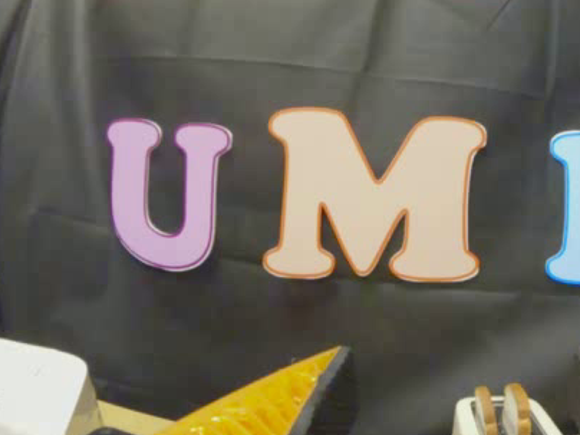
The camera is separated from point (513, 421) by 0.483 m.
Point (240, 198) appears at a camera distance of 0.813 m.
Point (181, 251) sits 0.848 m from the camera.
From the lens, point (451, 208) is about 0.735 m away.
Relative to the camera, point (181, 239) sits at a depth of 0.847 m.
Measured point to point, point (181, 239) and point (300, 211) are 0.241 m apart.
